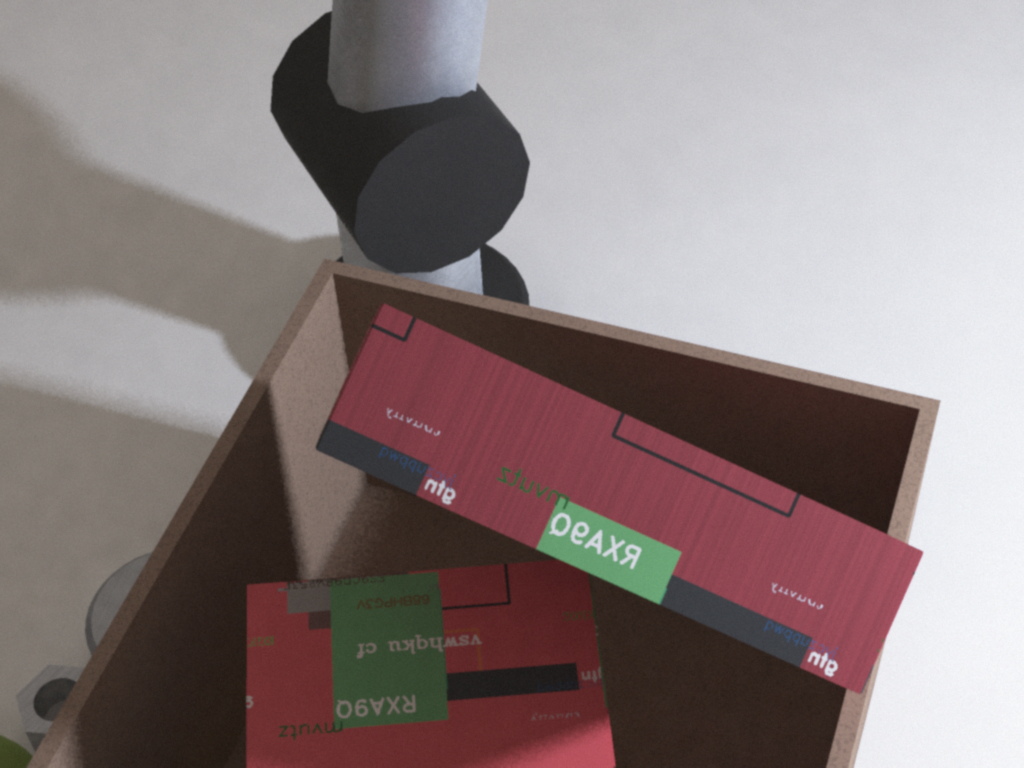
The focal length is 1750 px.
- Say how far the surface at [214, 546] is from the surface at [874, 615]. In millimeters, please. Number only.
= 311
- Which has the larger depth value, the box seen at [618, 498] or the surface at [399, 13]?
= surface at [399, 13]
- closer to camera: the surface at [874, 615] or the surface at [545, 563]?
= surface at [874, 615]
